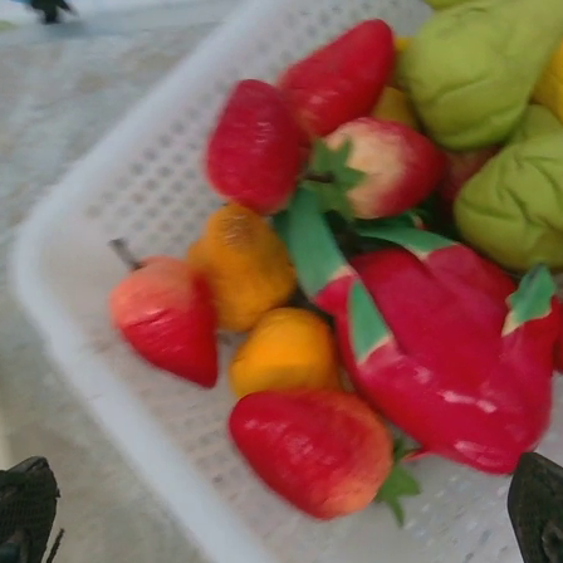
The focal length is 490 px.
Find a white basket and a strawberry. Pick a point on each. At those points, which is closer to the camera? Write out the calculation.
White basket: at (137, 189), depth ≈ 26.4 cm
Strawberry: at (333, 87), depth ≈ 23.9 cm
Depths: 23.9 < 26.4
Answer: strawberry
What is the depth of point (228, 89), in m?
0.259
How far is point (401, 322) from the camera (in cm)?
20.7
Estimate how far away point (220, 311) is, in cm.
26.0
